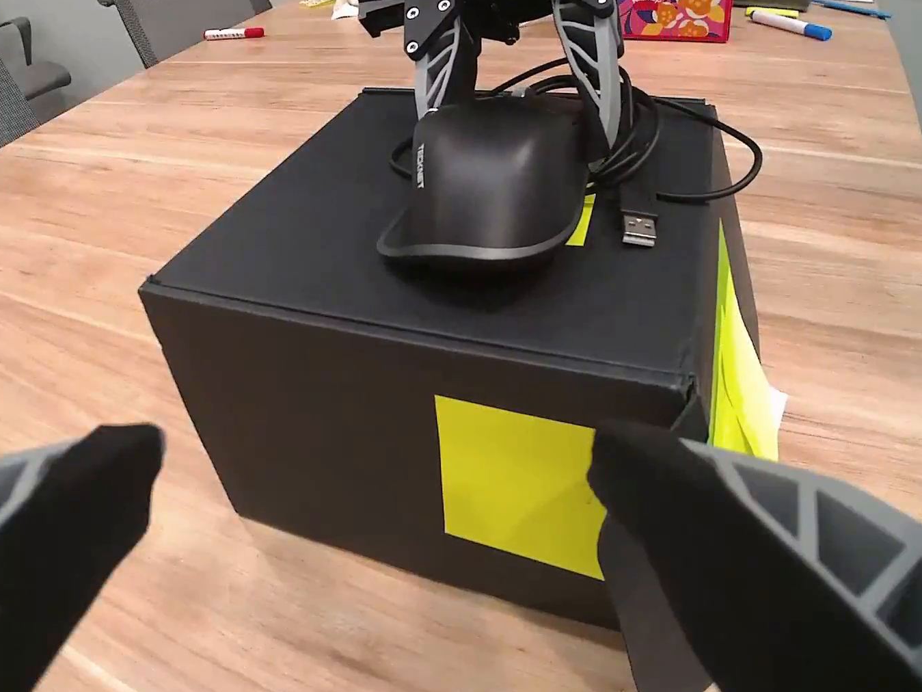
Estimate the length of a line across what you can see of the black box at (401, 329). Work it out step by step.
True size ≈ 21.2 cm
Edge pixels: (177, 255), (707, 430)
Size in pixels = √((707 − 177)² + (430 − 255)²) = 558 px
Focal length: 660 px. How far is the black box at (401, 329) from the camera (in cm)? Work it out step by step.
Distance = focal length × true size / size in pixels = 660 × 21.2 / 558 = 25.1 cm
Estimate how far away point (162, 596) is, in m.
0.32
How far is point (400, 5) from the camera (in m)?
0.31
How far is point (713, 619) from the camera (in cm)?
7.7
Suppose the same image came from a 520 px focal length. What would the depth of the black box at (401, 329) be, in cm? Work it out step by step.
Distance = focal length × true size / size in pixels = 520 × 21.2 / 558 = 19.8 cm
